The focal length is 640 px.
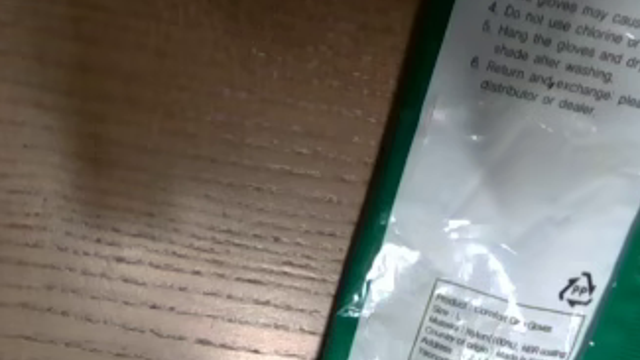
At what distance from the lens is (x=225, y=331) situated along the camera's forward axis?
151 millimetres

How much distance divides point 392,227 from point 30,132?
0.264 feet

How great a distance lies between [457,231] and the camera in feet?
0.455

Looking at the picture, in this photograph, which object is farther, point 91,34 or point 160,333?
point 160,333

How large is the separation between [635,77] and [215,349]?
0.353 ft

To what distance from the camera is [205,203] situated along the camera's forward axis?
0.141 m

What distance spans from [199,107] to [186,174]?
15mm

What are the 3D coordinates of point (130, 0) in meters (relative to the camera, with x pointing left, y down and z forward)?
(0.038, -0.036, 0.128)

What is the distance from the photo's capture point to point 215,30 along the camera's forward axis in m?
0.131

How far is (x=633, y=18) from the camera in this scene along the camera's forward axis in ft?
0.409

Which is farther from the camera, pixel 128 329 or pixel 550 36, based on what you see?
pixel 128 329

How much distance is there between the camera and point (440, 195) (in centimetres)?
13.7

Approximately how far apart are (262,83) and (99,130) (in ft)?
0.119

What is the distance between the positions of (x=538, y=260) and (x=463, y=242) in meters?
0.016

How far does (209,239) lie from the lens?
144mm

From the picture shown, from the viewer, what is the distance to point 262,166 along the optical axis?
5.52 inches

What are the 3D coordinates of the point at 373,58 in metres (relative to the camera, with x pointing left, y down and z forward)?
(-0.011, -0.025, 0.136)

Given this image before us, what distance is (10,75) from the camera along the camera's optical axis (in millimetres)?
130

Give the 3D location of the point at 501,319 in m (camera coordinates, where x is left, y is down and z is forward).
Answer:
(-0.040, 0.031, 0.143)

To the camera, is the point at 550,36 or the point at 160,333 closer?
the point at 550,36
